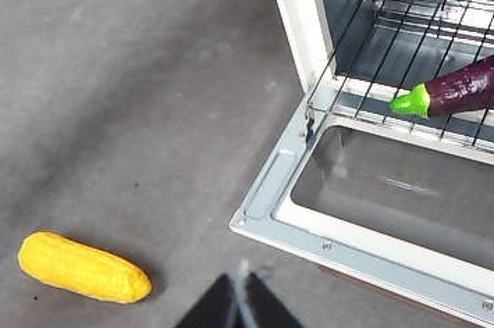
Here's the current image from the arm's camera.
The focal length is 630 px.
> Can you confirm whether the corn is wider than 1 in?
yes
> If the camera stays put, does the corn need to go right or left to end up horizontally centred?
right
